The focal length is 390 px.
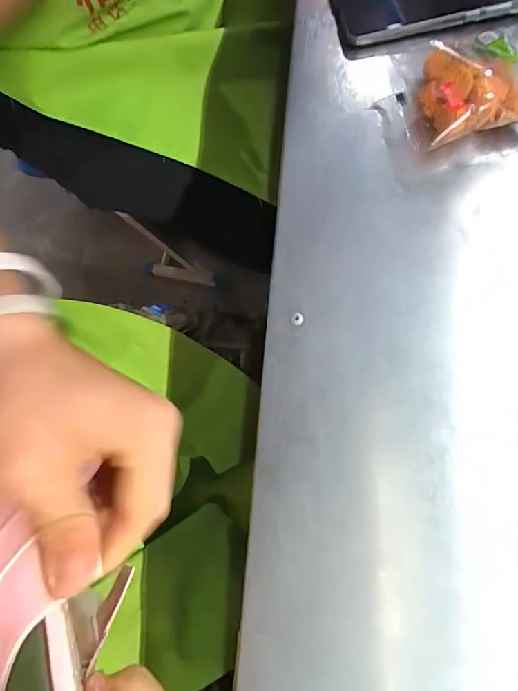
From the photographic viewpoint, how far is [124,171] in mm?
507

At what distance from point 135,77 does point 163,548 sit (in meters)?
0.53

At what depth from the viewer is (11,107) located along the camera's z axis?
464mm

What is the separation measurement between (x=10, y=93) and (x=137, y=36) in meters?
0.16

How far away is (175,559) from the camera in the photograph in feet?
1.33

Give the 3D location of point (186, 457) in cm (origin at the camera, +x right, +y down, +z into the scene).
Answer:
(-8.1, 12.7, 44.8)

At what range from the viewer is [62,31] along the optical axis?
16.40 inches

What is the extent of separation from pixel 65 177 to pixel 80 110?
122 mm

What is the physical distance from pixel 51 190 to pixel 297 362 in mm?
1031

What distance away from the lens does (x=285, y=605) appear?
0.738 ft

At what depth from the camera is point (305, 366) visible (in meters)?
0.25

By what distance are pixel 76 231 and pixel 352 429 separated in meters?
1.08

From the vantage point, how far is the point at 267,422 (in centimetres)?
24.7

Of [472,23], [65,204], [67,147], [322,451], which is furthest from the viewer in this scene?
[65,204]

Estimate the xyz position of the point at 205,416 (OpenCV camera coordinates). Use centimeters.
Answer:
(-5.7, 7.8, 42.7)

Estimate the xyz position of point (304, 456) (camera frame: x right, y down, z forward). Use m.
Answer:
(0.029, 0.071, 0.245)

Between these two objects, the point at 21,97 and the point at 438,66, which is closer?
the point at 438,66

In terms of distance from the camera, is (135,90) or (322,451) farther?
(135,90)

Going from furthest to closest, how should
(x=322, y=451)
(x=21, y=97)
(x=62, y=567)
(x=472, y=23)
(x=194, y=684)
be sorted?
(x=21, y=97) > (x=194, y=684) > (x=472, y=23) > (x=322, y=451) > (x=62, y=567)

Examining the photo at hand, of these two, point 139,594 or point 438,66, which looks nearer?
point 438,66

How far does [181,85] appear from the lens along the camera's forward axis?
1.566 feet

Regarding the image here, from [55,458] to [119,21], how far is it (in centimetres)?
51.6

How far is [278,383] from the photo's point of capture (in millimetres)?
248
